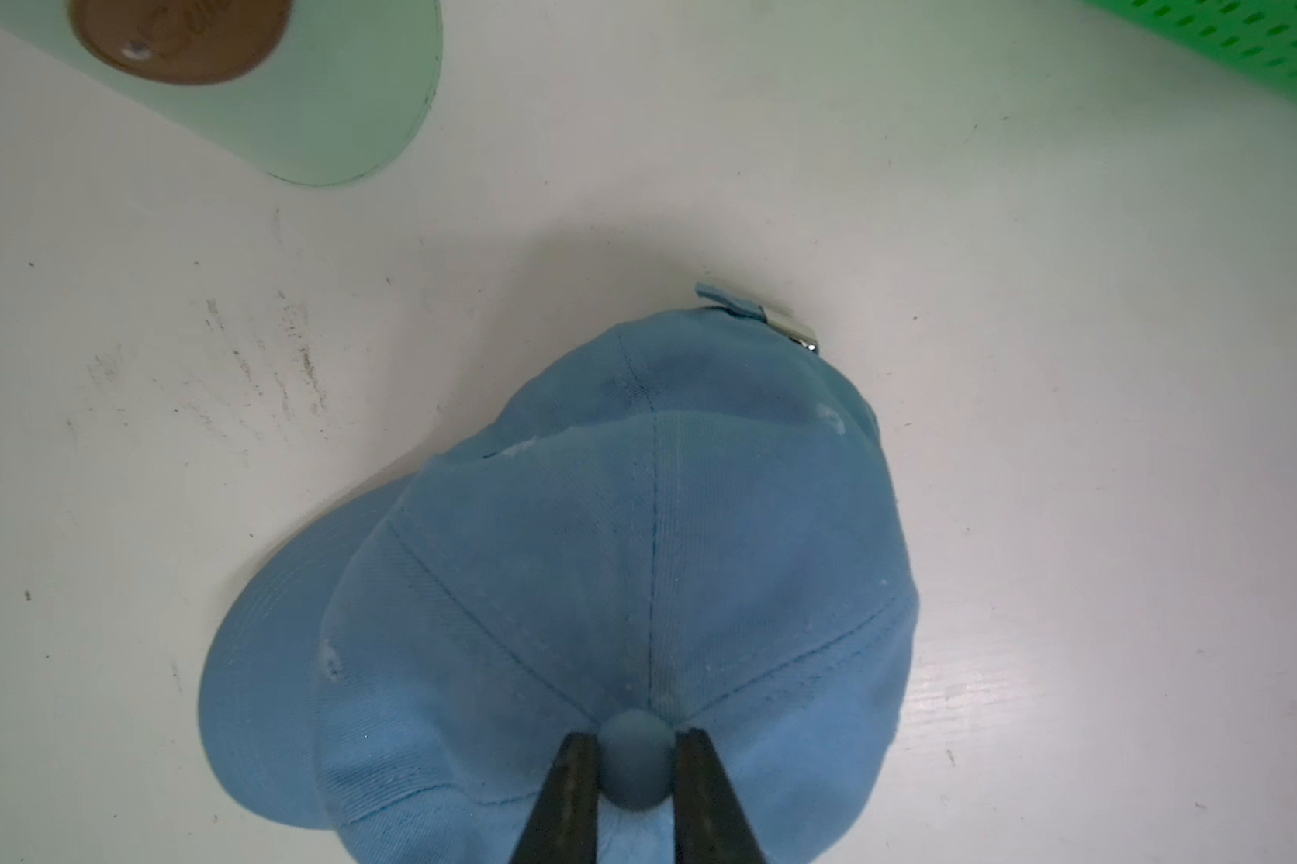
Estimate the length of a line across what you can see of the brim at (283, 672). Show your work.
True size ≈ 14.0 cm
Opposite edges: (251, 810), (320, 518)
Size in the image = √((320 − 251)² + (810 − 518)²) = 300 px
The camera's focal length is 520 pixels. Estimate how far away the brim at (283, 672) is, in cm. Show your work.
Distance = focal length × true size / size in the image = 520 × 14.0 / 300 = 24.3 cm
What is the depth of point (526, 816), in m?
0.105
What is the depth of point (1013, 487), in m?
0.199
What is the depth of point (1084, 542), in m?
0.198
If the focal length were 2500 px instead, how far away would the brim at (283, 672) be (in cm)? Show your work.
Distance = focal length × true size / size in the image = 2500 × 14.0 / 300 = 116.7 cm
